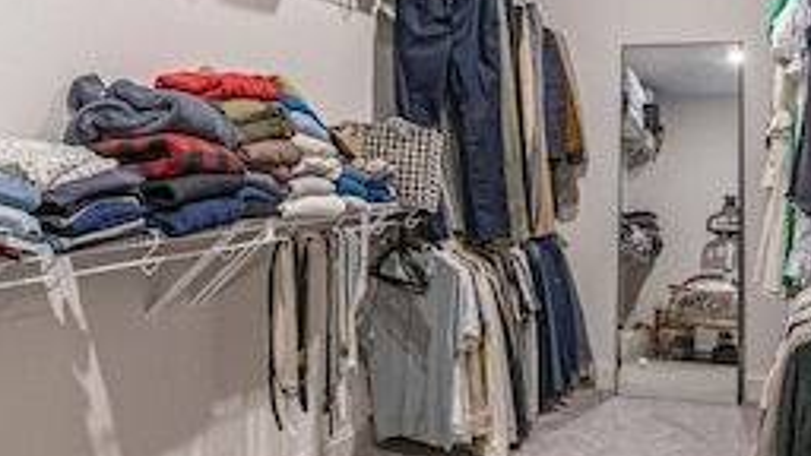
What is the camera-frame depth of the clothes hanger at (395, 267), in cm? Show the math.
Edges: (402, 231), (402, 290)
True size parallel to the image plane ≈ 21.9 cm
Size in the image = 290 - 231 = 59 px
Focal length ≈ 960 px
Distance = focal length * true size / size in the image = 960 * 21.9 / 59 = 356.3 cm
